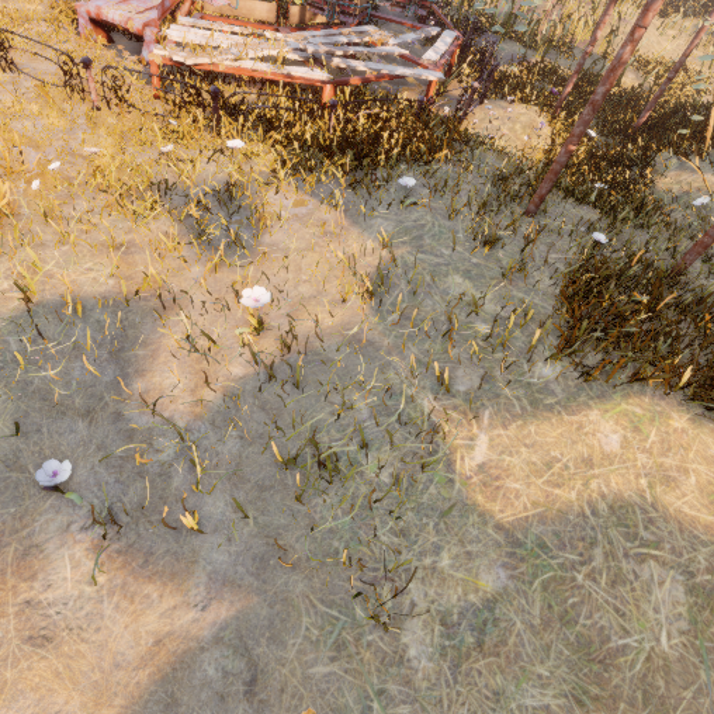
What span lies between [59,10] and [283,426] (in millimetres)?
10732

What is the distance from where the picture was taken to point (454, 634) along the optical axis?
10.8ft

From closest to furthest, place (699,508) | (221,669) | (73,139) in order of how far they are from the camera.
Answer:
(221,669) < (699,508) < (73,139)

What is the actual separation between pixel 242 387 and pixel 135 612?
2086 mm

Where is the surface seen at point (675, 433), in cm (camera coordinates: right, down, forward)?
(328, 79, 475)

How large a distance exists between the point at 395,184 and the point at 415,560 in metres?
5.45

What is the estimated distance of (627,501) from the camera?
4.19 metres

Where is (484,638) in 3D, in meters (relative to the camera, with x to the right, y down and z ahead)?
(0.92, 2.05, 3.31)

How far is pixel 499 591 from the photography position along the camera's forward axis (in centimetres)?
354

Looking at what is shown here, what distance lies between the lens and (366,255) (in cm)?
593

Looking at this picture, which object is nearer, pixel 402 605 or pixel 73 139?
pixel 402 605

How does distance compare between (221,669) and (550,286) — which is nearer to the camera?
(221,669)

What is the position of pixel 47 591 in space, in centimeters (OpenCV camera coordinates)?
(-220, 166, 314)

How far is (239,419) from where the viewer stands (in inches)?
169

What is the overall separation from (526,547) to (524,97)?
12.0m

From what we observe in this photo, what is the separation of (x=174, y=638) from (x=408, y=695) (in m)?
1.62

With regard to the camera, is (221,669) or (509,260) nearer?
(221,669)

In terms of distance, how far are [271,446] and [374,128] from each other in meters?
6.15

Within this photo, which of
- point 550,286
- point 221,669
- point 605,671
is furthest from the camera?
point 550,286

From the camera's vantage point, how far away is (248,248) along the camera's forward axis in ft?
18.9

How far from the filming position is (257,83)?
9.03 metres

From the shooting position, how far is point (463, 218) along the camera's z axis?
6.62 meters

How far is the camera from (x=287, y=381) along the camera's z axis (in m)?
4.50
